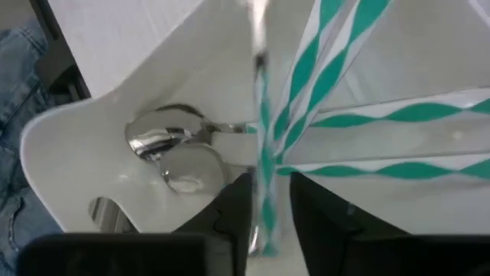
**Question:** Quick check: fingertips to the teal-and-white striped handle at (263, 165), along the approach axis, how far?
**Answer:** 2.9 centimetres forward.

